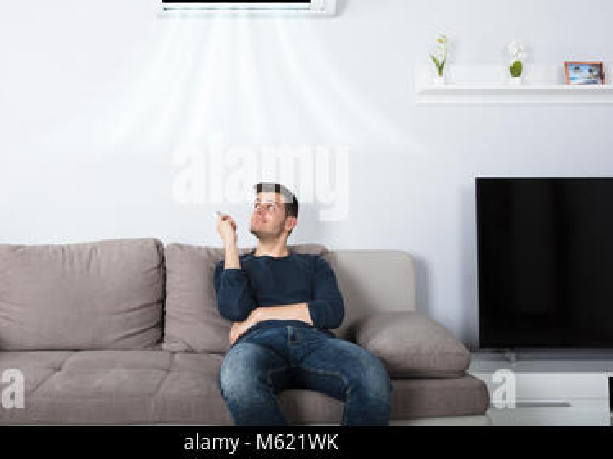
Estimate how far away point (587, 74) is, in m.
2.752
